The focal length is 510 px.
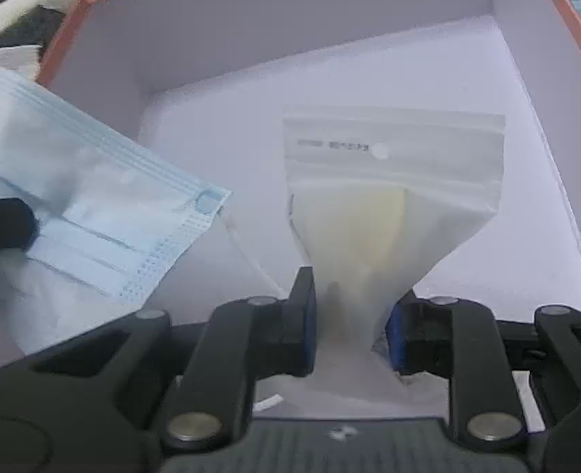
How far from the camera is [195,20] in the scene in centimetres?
36.2

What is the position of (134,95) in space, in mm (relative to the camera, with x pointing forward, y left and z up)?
(407, 134, 115)

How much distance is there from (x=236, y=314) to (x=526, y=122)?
0.883ft

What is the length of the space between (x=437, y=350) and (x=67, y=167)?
0.520 ft

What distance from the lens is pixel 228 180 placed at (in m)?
0.353

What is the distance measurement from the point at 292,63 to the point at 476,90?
148 millimetres

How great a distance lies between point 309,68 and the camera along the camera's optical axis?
0.380 meters

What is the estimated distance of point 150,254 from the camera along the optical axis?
0.585ft

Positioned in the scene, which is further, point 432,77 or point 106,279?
point 432,77

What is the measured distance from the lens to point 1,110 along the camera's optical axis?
187mm

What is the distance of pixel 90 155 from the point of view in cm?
19.1

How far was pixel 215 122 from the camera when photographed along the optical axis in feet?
1.266

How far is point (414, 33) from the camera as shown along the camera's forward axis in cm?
36.2

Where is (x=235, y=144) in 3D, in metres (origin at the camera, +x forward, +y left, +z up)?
(0.368, 0.040, 0.066)

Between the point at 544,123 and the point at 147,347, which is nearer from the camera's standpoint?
the point at 147,347

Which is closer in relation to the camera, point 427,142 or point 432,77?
point 427,142

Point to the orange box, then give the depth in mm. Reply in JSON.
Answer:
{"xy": [541, 63], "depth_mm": 252}

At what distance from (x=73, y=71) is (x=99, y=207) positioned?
0.193 meters

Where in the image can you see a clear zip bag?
(394, 199)
